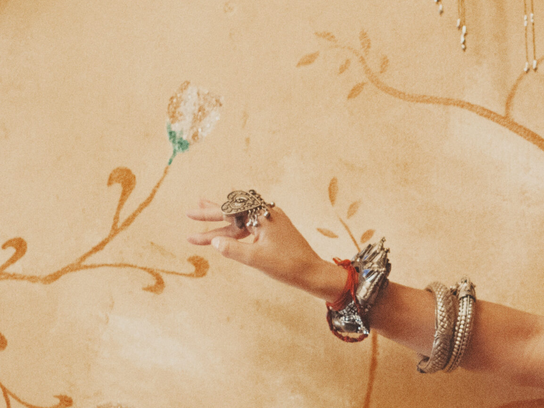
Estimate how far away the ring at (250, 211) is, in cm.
228.0
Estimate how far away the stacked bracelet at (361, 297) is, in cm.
231.0
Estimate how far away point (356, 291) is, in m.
2.289
